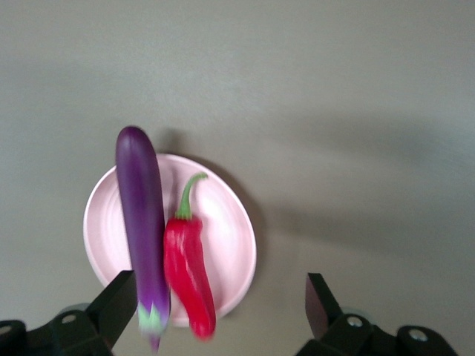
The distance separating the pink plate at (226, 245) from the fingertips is 15.2 cm.
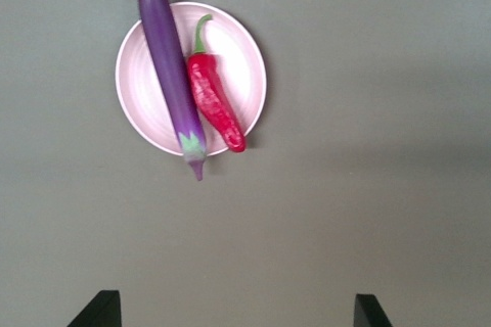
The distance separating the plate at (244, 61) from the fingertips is 40.0 cm.
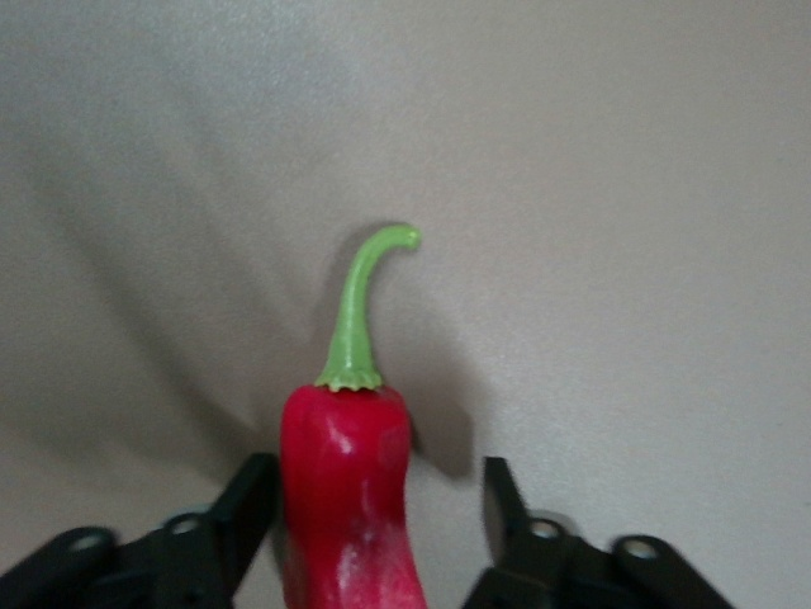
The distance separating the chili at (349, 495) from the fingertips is 4.5 cm.
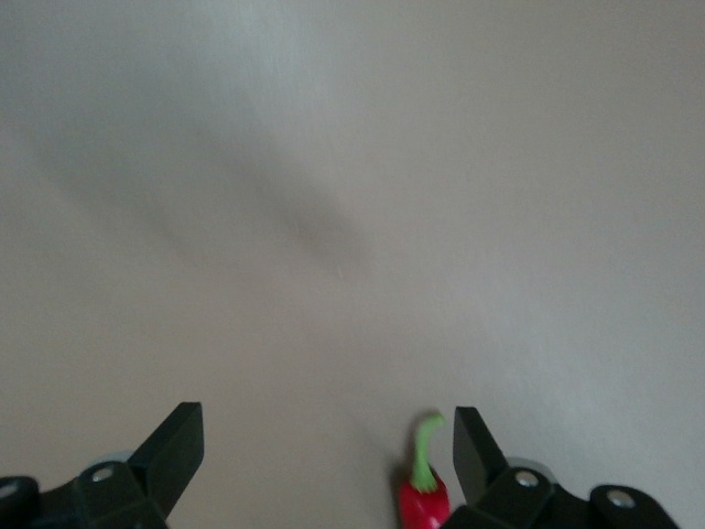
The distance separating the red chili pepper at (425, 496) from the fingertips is 16.7 cm.
